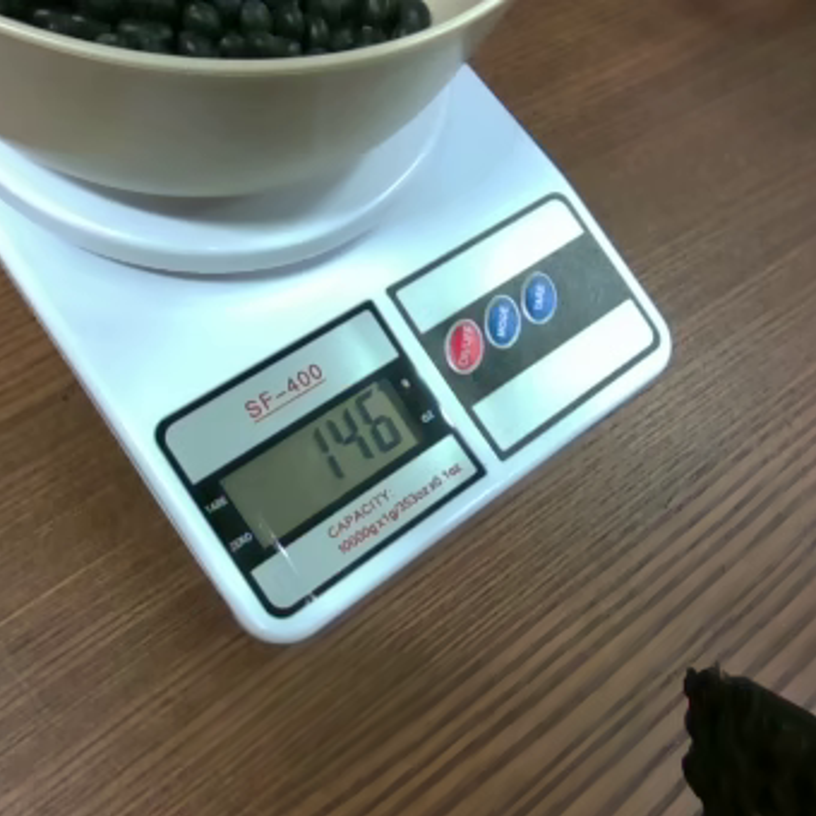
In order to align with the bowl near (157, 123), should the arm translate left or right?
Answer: left
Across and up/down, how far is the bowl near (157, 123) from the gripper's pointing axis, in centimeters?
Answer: left 3.2, then up 6.1
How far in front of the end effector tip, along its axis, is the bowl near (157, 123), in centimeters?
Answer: 7.7
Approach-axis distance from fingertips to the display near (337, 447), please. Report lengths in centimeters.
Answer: 10.5
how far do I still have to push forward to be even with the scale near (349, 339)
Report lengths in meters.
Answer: 0.124
